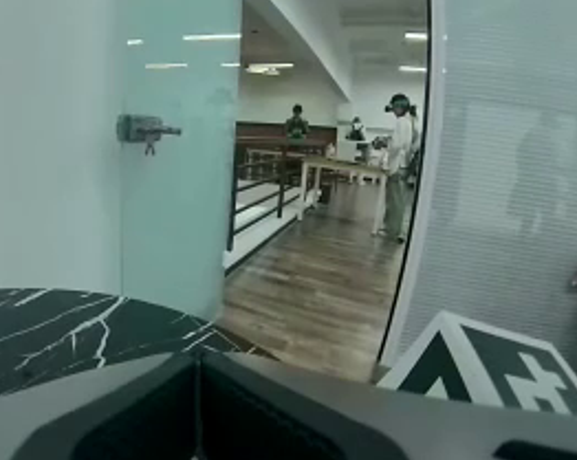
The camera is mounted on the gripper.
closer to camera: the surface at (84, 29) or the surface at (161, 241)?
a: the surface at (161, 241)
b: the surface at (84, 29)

b

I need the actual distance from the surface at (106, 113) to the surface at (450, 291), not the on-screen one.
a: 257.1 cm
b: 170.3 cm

b

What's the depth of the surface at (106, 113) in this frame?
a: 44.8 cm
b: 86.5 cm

b

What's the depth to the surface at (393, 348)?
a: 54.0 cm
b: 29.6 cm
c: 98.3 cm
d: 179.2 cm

d

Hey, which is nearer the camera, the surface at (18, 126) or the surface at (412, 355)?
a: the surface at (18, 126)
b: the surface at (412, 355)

b

